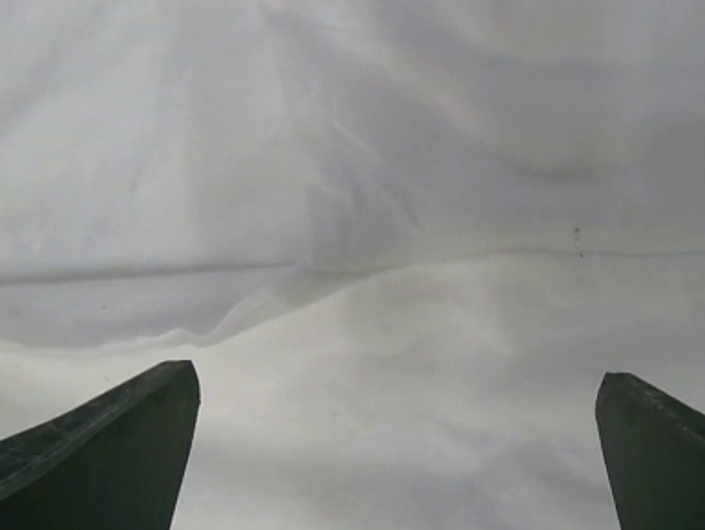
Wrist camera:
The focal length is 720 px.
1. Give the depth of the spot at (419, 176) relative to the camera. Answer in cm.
19.7 cm.
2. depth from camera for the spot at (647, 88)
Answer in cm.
16.6 cm.
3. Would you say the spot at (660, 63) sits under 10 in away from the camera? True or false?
True.
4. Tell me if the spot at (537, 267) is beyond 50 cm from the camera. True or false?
False.
